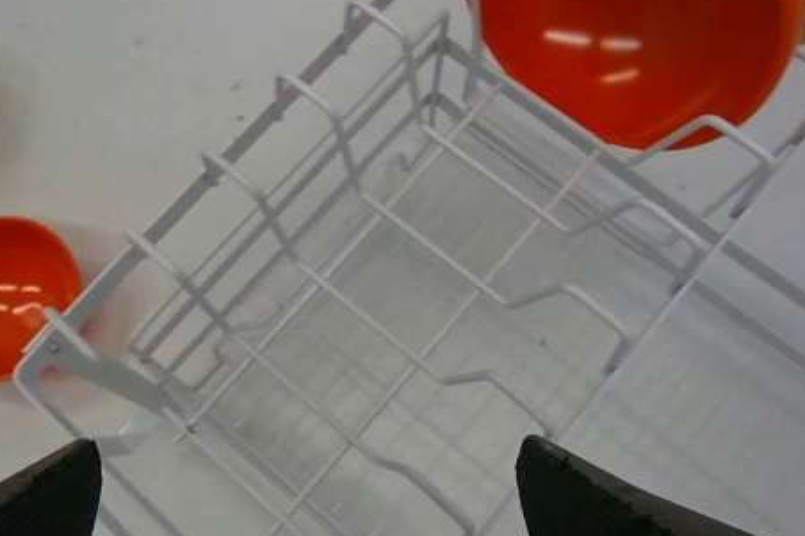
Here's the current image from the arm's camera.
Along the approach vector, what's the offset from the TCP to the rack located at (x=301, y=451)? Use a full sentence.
To be level with the rack located at (x=301, y=451), the gripper must still advance 0.169 meters.
